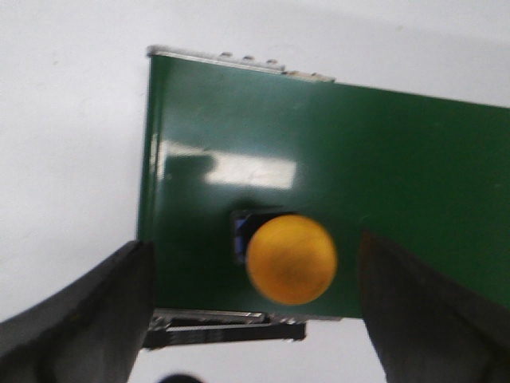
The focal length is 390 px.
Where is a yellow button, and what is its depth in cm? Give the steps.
Pixel: (291, 262)
Opposite edges: (247, 259), (336, 259)
Apparent span = 336 - 247 = 89 px
Real span: about 3.7 cm
Distance = focal length * real span / apparent span = 390 * 3.7 / 89 = 16.2 cm
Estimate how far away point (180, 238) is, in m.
0.231
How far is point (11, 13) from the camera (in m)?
0.278
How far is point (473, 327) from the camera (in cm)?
7.0
